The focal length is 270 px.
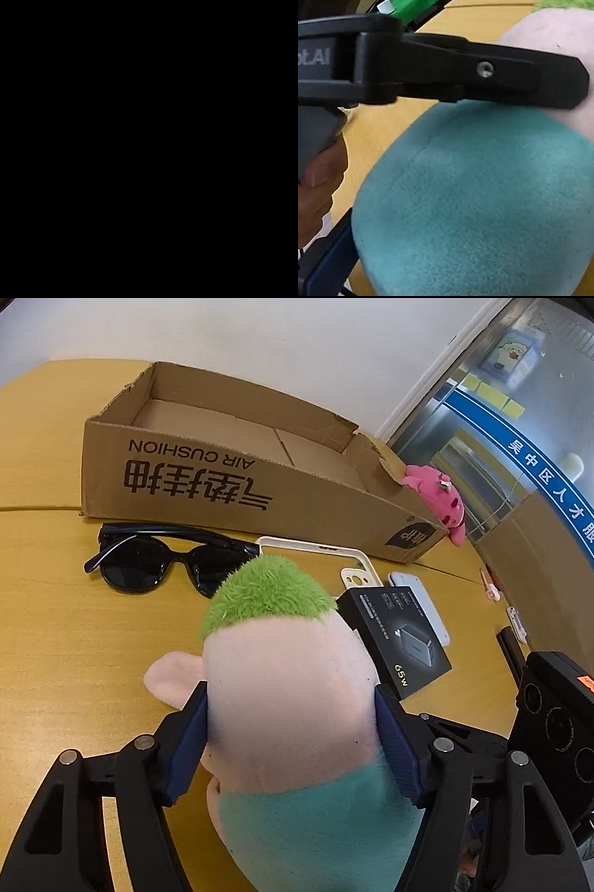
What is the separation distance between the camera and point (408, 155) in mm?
94

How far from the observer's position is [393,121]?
1.168 feet

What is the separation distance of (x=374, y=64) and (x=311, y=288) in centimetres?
7.1

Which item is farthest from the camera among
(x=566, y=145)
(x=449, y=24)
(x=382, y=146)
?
(x=449, y=24)

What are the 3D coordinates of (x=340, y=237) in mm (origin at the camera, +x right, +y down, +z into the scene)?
(-42, 35, 94)

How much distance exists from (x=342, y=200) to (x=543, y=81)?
0.298 m

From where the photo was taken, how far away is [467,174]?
0.082 metres

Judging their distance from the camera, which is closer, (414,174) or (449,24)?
(414,174)

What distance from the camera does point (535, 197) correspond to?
0.246ft

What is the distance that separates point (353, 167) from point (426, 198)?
28.9 centimetres

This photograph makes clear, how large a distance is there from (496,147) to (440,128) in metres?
0.023

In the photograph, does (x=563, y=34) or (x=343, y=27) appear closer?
(x=343, y=27)

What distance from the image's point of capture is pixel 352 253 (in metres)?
0.101

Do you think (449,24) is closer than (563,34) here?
No

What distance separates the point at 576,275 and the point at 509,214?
38mm

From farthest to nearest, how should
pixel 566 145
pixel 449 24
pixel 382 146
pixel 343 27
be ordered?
pixel 449 24 → pixel 382 146 → pixel 566 145 → pixel 343 27

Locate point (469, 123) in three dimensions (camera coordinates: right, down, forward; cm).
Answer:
(0.8, -0.9, 9.3)

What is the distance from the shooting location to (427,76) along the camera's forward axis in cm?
6.9

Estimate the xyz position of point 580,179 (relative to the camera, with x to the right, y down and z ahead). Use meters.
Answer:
(0.043, 0.011, 0.077)

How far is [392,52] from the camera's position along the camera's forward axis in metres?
0.062

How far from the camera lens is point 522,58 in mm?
80

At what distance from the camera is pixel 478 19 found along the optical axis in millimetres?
419

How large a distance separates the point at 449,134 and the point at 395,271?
50mm
